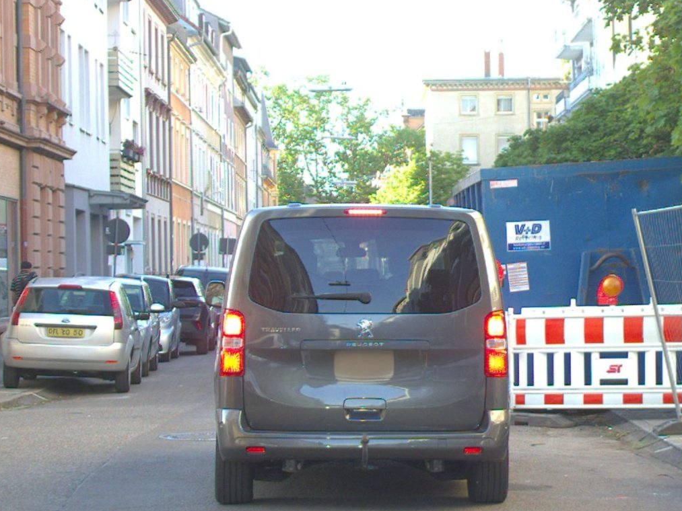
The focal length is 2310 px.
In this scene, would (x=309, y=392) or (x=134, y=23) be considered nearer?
(x=309, y=392)

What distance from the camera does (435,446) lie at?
45.0ft

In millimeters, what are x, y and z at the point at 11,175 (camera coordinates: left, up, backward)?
(5792, 1388, -40729)

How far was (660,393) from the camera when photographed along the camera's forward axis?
77.8 feet

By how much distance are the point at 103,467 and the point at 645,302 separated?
770 centimetres

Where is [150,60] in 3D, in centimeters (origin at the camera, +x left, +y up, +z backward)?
(567, 579, -6907)

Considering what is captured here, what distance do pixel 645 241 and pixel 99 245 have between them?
3092 centimetres

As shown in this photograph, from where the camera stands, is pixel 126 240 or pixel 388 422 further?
pixel 126 240

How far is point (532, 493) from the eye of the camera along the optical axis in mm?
15692

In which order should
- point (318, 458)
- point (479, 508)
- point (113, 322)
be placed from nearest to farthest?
point (318, 458) → point (479, 508) → point (113, 322)

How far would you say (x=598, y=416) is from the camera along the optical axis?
2473 centimetres

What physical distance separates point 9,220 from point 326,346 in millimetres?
29408

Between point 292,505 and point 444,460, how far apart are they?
59.2 inches

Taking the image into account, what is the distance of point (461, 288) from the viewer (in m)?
14.0

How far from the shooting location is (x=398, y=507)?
1446 cm

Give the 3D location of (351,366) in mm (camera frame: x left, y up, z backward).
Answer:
(-66, -663, -13902)

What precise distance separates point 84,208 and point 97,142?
467cm

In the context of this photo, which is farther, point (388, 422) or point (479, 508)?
point (479, 508)

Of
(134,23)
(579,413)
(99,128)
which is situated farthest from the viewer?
(134,23)

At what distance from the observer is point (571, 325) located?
73.1 ft

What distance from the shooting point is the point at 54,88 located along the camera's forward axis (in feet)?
151

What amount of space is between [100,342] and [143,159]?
3336cm

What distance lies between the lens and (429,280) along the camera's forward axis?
45.7ft
